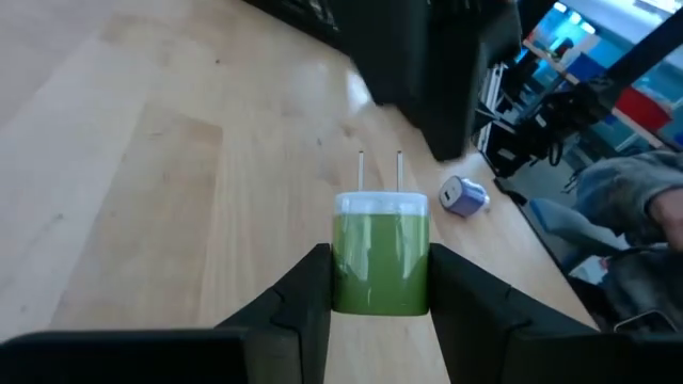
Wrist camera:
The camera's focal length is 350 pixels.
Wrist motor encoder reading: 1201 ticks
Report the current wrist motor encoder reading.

The wrist motor encoder reads 1201 ticks.

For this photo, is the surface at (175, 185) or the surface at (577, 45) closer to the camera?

The surface at (175, 185) is the nearer one.

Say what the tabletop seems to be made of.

The tabletop seems to be made of light-coloured wood.

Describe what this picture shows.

A black gripper holds a green and white plug adapter with two metal prongs above a wooden table, with a purple and white adapter nearby and a person at the right edge.

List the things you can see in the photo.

There is a green and white plug adapter, a purple and white adapter, a wooden tabletop, black gripper parts, and part of a person.

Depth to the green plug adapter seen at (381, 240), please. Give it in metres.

About 0.094 m.

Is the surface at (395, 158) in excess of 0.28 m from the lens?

Yes

